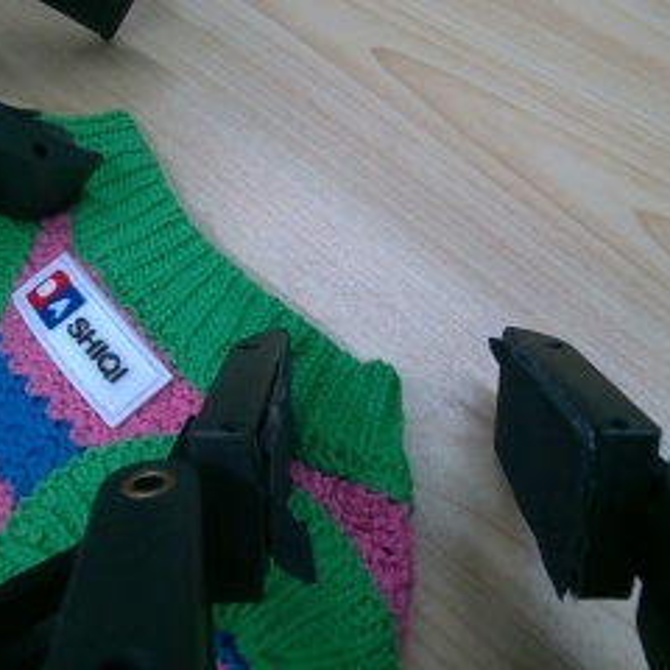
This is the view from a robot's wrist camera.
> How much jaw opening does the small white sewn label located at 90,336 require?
1.4 cm
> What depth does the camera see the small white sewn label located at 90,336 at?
10.2 cm
